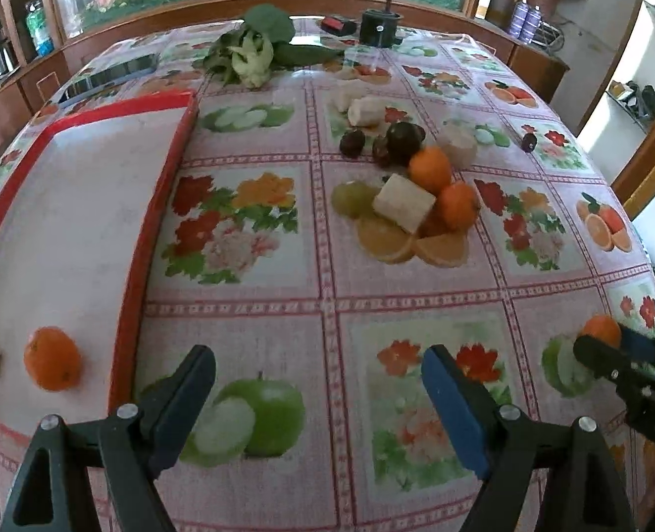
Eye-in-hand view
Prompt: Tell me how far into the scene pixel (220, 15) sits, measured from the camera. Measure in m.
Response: 0.809

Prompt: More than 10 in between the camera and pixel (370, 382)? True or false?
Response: False.

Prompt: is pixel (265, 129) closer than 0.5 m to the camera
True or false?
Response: True.

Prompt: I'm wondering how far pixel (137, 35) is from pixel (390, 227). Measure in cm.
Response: 131.9

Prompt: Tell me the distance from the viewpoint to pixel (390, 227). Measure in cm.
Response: 20.0

